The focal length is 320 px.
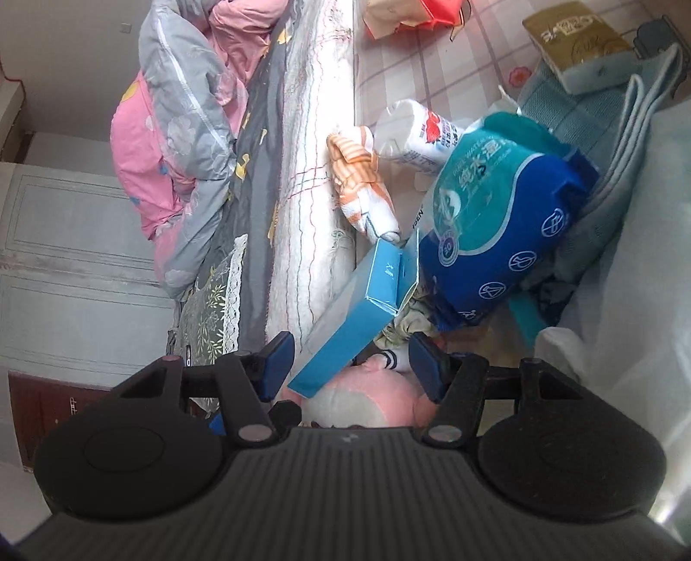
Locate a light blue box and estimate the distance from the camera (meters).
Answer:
(363, 302), 0.172 meters

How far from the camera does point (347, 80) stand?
0.372 m

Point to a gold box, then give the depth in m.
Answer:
(579,48), 0.119 m

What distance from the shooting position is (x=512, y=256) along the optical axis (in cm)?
14.4

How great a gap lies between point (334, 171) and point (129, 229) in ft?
8.541

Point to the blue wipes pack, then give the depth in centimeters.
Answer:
(497,216), 14.5 centimeters

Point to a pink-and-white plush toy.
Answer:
[367, 401]

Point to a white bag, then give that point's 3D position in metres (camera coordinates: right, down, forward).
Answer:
[626, 302], at (0.086, 0.012, 0.072)

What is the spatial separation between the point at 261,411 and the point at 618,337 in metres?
0.104

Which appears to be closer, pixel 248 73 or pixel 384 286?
pixel 384 286

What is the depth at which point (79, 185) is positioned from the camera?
75.76 inches

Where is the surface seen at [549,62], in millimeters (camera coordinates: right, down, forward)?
(125, -126, 143)

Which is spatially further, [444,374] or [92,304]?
[92,304]

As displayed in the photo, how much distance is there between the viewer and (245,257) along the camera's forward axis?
49.2cm

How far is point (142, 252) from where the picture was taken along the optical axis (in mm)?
2241

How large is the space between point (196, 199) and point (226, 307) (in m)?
0.490

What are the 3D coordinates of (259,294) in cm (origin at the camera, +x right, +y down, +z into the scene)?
(-11.3, 3.7, 39.6)

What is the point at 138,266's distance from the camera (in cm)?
220.9

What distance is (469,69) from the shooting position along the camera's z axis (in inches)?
9.38

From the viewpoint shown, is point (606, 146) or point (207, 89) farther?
point (207, 89)

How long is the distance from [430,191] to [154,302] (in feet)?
8.662

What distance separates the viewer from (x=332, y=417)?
212mm

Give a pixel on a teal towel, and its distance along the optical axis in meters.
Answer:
(605, 143), 0.134 meters
